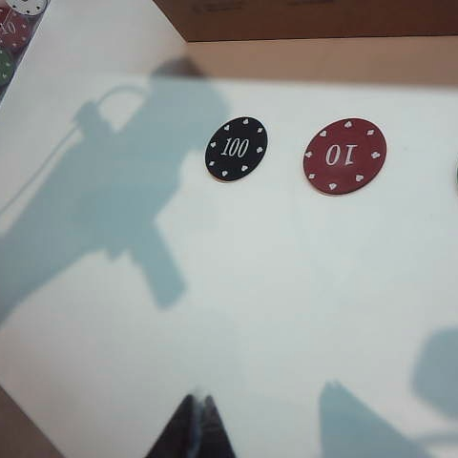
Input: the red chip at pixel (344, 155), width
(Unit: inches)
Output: Probably around 1.5 inches.
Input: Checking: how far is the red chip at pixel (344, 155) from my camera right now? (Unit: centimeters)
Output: Depth: 20.2 centimeters.
